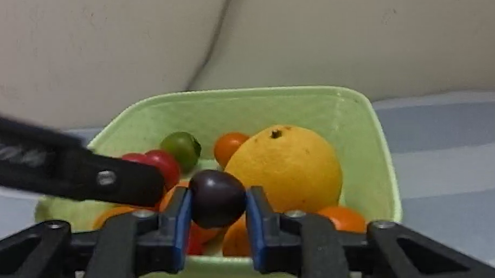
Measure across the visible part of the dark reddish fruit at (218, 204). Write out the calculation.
Physical size ≈ 2.0 cm
Edges: (216, 170), (220, 227)
Size in the image = √((220 - 216)² + (227 - 170)²) = 57 px
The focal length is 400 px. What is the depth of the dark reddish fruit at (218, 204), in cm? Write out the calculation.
Distance = focal length × physical size / size in the image = 400 × 2.0 / 57 = 14.0 cm
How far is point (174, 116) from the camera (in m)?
0.309
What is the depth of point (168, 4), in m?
0.348
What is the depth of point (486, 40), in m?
0.320
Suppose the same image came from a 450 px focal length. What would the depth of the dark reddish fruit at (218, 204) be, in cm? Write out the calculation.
Distance = focal length × physical size / size in the image = 450 × 2.0 / 57 = 15.8 cm
